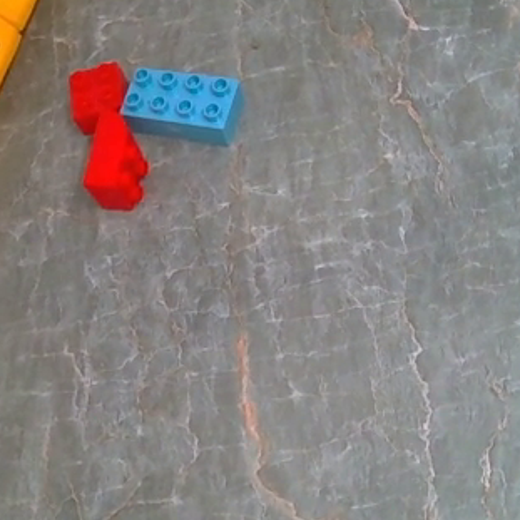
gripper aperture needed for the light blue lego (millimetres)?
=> Maybe 35 millimeters.
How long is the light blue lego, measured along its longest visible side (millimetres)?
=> Probably 65 millimeters.
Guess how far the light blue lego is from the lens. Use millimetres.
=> Depth: 369 millimeters.
